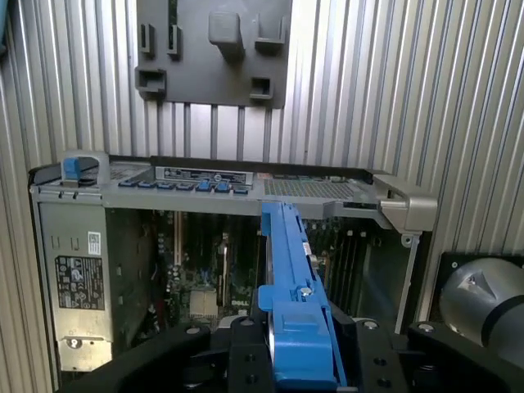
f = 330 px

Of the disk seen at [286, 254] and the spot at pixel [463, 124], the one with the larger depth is the spot at pixel [463, 124].
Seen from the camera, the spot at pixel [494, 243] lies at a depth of 53.4 centimetres.
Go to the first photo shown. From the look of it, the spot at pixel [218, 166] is 47.2 centimetres from the camera.
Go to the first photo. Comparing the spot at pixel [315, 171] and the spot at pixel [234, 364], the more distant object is the spot at pixel [315, 171].
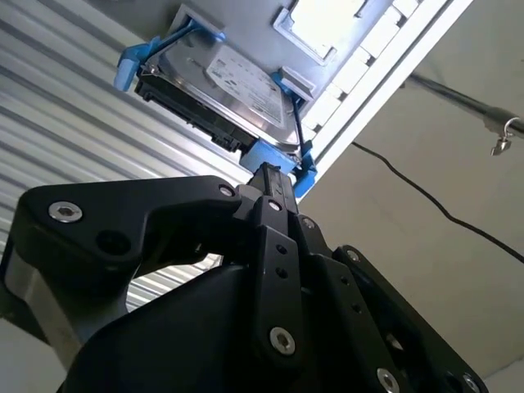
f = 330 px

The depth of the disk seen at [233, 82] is 20.7 centimetres.
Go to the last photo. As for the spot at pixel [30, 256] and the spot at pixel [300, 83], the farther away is the spot at pixel [300, 83].
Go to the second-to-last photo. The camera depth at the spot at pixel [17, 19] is 43.2 centimetres.
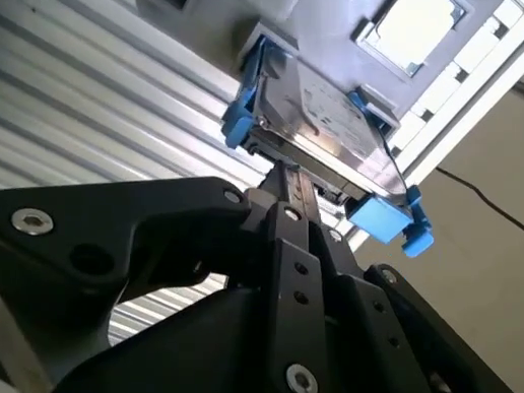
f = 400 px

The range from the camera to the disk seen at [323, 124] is 21.6 centimetres.
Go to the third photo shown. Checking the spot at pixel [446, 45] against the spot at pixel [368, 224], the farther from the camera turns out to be the spot at pixel [446, 45].
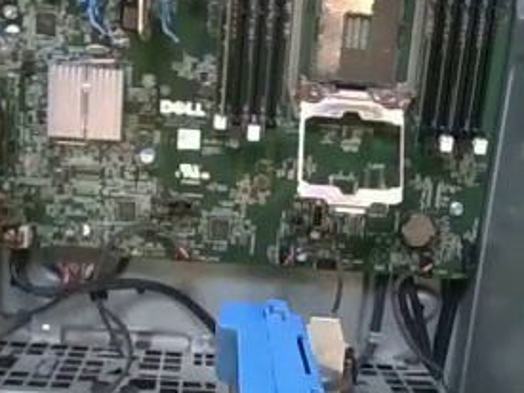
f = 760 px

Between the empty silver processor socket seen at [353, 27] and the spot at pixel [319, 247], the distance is 13.5 centimetres.
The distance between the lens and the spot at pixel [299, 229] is 48.7 centimetres.
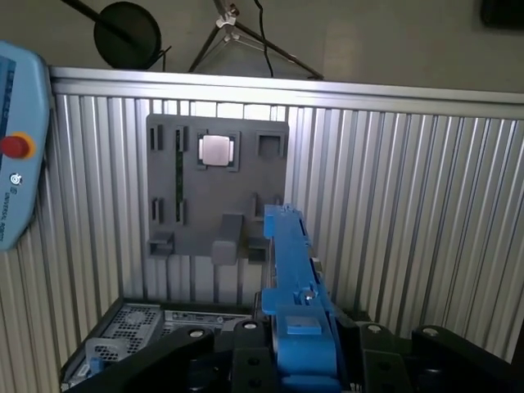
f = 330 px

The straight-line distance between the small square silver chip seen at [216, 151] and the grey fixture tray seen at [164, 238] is 14.9 centimetres.
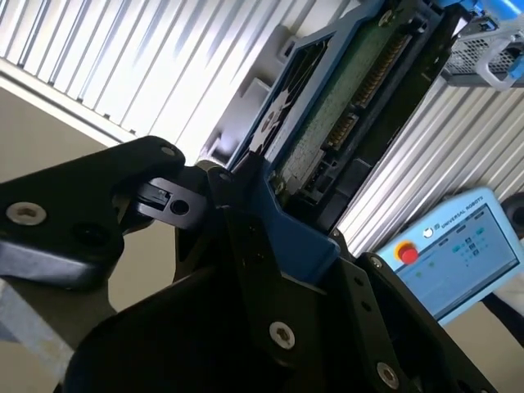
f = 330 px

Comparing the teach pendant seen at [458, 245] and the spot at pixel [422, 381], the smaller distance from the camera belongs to the spot at pixel [422, 381].
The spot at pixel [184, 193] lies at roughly 10.8 centimetres from the camera.
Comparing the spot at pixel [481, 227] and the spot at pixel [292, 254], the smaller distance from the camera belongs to the spot at pixel [292, 254].
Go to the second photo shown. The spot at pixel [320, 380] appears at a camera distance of 7.0 centimetres.
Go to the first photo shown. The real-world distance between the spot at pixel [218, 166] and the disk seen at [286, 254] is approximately 31.7 centimetres.
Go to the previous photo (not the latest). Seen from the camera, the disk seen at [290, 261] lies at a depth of 17.1 centimetres.
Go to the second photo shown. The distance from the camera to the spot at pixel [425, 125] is 115.1 centimetres.
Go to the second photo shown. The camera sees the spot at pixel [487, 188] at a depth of 130.9 centimetres.
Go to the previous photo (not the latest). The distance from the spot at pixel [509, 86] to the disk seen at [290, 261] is 150.1 centimetres.
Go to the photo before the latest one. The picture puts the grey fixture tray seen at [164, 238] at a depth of 47.9 centimetres.
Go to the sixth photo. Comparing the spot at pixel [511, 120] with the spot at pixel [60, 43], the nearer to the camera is the spot at pixel [60, 43].
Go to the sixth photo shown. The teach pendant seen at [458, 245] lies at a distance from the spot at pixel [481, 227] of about 4.7 centimetres.
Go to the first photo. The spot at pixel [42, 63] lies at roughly 44.5 centimetres from the camera.
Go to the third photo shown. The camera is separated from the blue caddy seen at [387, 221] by 19.7 centimetres.
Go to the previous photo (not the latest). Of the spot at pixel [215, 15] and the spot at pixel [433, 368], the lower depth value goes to the spot at pixel [433, 368].
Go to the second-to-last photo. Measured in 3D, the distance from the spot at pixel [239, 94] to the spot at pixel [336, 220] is 24.1 centimetres.
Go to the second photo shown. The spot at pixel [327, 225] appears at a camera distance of 140.1 centimetres.
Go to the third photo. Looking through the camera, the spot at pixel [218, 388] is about 6.6 centimetres away.
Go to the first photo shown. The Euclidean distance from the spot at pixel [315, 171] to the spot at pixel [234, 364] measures 40.2 centimetres.
